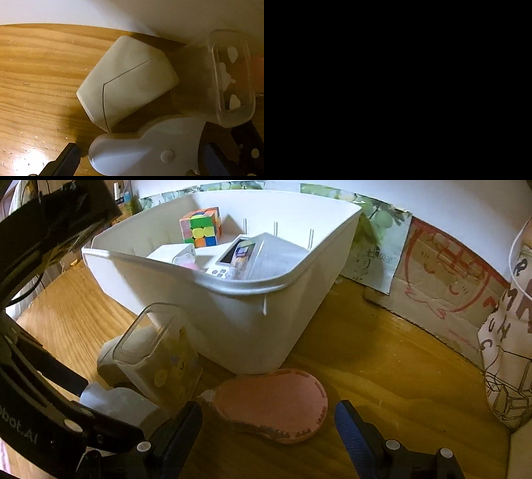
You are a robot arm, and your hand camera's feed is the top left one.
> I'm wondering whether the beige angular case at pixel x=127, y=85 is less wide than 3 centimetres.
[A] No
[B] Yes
A
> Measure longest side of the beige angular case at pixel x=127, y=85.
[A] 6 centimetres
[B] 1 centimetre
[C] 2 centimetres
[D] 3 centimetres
A
